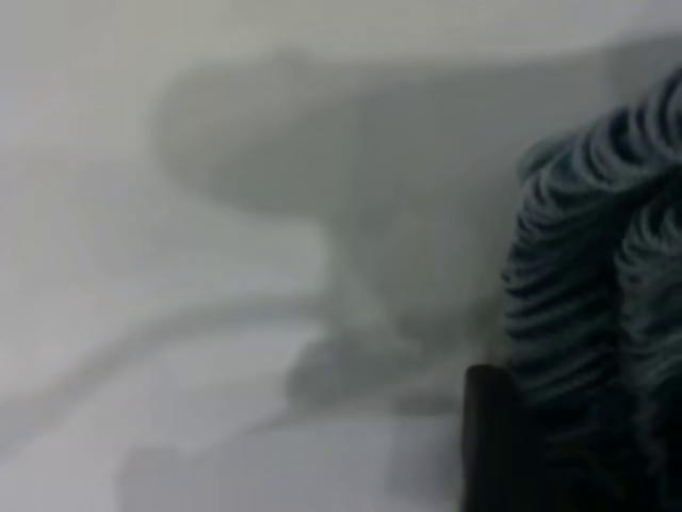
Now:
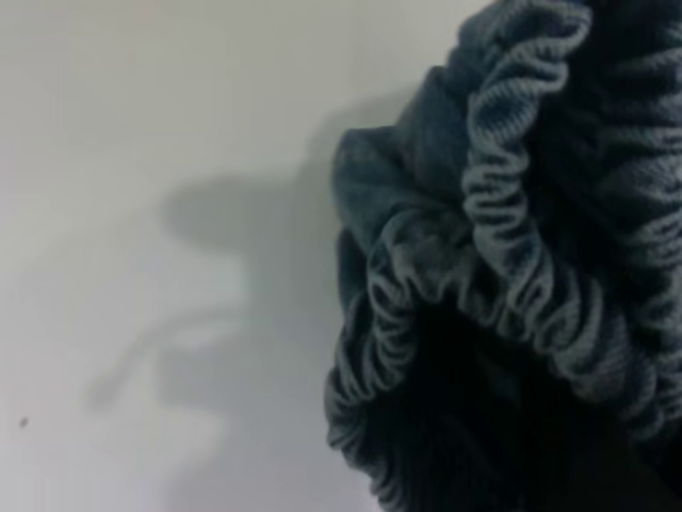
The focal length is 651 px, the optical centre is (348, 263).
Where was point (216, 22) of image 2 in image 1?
out of view
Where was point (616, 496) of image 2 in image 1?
on the gripper
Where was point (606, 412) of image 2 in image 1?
on the gripper
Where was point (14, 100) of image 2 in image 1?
out of view
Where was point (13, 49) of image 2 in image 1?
out of view
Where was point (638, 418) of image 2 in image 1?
on the gripper
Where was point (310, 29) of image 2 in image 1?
out of view
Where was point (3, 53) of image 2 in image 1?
out of view
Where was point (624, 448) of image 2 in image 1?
on the gripper
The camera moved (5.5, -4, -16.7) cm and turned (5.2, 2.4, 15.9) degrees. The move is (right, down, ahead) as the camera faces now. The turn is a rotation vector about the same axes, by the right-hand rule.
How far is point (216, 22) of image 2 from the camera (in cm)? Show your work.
Match in image 1: out of view, so can't triangulate
Depth by eye ≈ 29.9 cm
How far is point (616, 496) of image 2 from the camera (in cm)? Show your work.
Match in image 1: it moves with the camera, so can't triangulate
Depth by eye ≈ 8.5 cm
